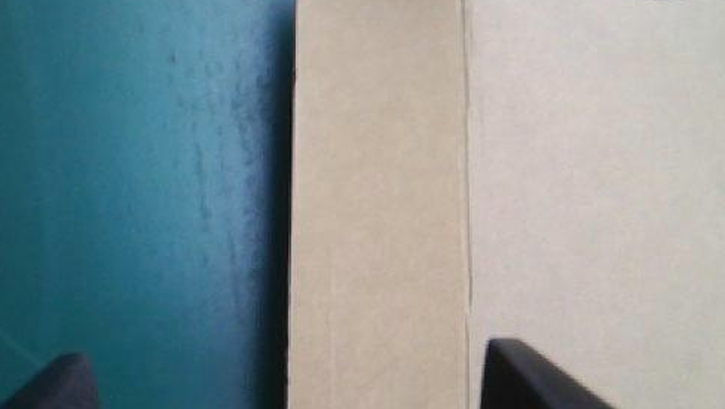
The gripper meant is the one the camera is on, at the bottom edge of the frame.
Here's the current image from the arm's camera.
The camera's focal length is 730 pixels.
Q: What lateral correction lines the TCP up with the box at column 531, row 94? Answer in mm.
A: Right 122mm
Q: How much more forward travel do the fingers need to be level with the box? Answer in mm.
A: About 254mm
